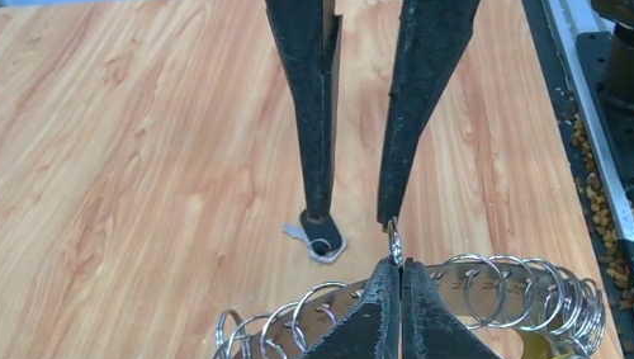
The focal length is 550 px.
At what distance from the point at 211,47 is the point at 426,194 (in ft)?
1.046

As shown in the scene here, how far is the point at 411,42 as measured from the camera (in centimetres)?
13.5

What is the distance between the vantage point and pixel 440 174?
424 millimetres

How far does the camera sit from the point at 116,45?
2.143 ft

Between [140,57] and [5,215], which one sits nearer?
[5,215]

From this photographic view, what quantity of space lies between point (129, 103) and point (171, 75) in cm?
5.1

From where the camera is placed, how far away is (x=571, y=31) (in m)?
0.533

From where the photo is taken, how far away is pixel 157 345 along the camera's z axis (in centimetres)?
36.5

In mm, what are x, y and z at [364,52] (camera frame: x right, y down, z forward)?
(50, -128, 560)

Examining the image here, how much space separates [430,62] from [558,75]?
0.435 meters

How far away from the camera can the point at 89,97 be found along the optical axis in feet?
1.921

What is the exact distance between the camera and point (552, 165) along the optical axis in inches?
15.99

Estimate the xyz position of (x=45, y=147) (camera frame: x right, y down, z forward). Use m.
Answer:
(-0.241, -0.027, 0.540)

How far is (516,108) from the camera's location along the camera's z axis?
46.0 centimetres

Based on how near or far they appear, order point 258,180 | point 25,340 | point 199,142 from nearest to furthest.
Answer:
point 25,340
point 258,180
point 199,142

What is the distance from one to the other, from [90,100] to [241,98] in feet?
0.503

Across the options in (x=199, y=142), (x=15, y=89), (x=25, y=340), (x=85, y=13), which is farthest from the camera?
(x=85, y=13)

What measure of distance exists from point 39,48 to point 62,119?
6.06 inches

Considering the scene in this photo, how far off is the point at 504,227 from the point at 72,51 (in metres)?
0.517

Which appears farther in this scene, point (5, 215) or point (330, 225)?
point (5, 215)

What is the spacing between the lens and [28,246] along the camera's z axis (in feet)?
1.482

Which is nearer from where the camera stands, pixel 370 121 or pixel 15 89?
pixel 370 121

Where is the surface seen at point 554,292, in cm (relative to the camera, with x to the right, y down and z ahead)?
(7.5, 3.5, 16.2)
